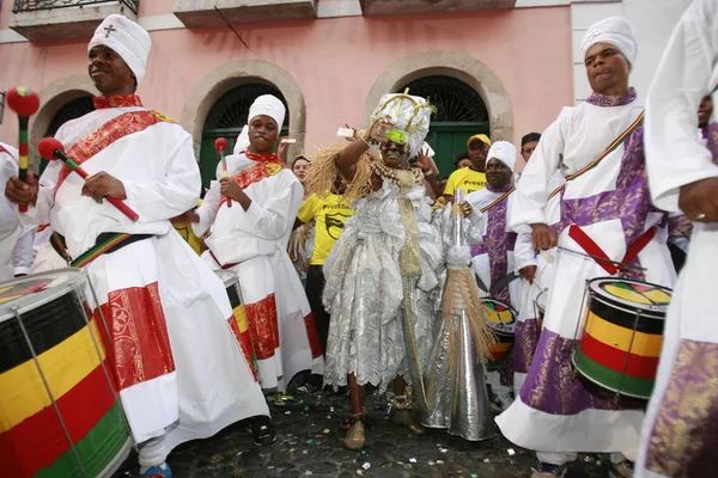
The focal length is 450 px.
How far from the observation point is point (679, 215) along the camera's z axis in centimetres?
267

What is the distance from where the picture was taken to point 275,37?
8383 millimetres

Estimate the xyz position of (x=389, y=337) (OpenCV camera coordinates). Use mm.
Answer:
(218, 704, 3242)

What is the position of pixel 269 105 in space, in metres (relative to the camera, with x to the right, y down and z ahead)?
(-0.79, -1.18, 4.02)

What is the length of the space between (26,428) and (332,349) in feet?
6.63

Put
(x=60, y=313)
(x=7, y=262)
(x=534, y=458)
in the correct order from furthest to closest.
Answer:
(x=7, y=262), (x=534, y=458), (x=60, y=313)

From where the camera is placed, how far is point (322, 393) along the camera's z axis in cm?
419

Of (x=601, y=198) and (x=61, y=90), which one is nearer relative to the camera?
(x=601, y=198)

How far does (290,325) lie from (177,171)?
1879 mm

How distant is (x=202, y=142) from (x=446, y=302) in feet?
23.1

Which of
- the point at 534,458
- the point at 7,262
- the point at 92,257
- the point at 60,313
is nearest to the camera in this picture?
the point at 60,313

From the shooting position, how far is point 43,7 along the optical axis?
29.0ft

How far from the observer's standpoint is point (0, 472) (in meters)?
1.37

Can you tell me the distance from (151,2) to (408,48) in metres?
5.23

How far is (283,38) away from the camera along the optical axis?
8.36 metres

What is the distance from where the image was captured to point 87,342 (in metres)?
1.75

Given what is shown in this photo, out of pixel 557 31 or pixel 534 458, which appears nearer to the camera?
pixel 534 458

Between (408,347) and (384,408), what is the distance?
0.82 metres

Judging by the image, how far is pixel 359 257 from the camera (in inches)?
129

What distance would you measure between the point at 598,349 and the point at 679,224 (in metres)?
1.41

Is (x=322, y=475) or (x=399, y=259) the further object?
(x=399, y=259)

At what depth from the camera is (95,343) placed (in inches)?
70.8

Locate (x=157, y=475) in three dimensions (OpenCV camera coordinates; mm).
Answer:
(-1020, 1196, 2301)
